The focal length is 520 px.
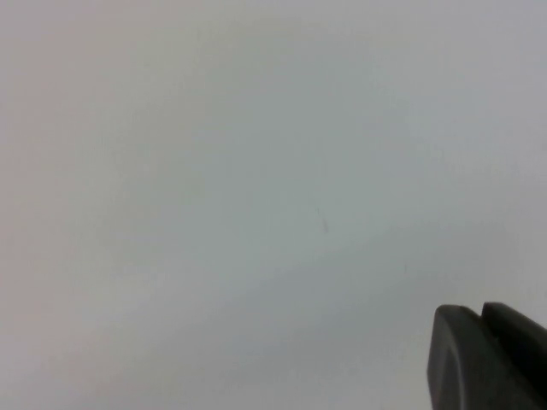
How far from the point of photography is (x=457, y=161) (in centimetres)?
38.3

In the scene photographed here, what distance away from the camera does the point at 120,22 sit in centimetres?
37.5

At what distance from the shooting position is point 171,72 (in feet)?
1.24

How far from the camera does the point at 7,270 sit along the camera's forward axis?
15.19 inches

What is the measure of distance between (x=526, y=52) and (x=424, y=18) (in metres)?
0.08

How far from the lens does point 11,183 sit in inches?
15.01

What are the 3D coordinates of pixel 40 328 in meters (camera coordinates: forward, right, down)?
(0.391, -0.175, 0.087)

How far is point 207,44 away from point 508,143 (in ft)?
0.76

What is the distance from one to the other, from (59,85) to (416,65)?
0.845ft

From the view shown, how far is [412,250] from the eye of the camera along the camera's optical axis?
386mm

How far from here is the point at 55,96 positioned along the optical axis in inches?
14.84

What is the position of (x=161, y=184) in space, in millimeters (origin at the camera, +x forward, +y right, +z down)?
(384, -85, -20)

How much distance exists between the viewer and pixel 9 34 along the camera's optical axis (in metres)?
0.37

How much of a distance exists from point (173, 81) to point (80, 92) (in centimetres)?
6.6

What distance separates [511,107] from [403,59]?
0.09 meters

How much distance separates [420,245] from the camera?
1.267 ft

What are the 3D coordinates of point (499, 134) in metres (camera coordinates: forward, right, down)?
(0.381, 0.162, -0.056)

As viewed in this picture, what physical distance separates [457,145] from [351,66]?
9.7 centimetres
